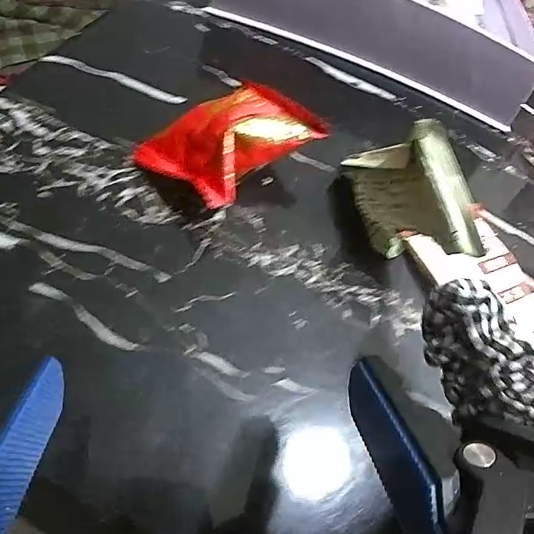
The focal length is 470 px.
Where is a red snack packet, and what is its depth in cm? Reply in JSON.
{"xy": [247, 129], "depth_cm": 18.7}
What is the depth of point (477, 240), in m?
0.15
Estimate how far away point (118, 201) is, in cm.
19.6
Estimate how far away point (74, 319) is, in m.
0.17
